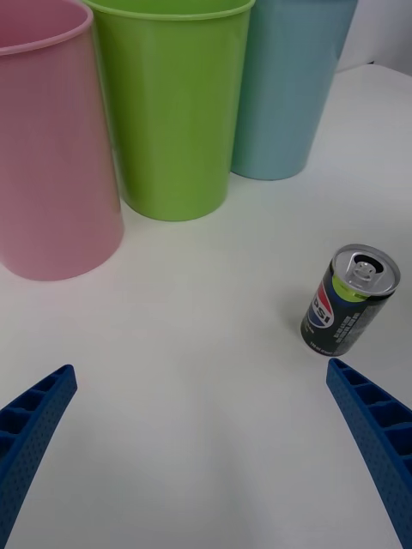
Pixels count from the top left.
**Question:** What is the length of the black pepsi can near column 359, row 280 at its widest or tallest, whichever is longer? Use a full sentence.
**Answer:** In the real world, the longest dimension of the black pepsi can near column 359, row 280 is about 10.9 centimetres.

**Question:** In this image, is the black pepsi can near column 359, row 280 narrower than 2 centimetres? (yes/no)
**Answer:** No

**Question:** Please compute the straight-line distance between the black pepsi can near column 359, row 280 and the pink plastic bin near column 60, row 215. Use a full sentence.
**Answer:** From the black pepsi can near column 359, row 280 to the pink plastic bin near column 60, row 215 it is 26.5 centimetres.

